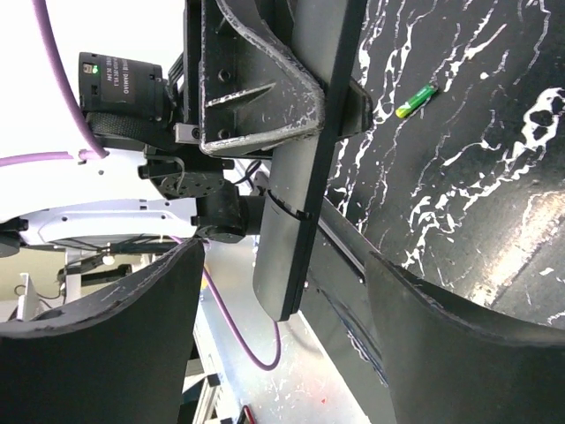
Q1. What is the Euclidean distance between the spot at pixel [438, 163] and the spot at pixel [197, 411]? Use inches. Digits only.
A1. 32.5

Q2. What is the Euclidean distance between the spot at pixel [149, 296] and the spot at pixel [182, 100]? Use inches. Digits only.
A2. 7.4

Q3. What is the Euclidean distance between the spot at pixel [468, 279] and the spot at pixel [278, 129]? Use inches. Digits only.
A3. 9.5

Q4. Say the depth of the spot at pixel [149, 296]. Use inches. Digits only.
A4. 3.8

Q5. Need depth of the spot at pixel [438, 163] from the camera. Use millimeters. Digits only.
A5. 322

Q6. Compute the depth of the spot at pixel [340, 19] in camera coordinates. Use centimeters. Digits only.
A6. 11.8

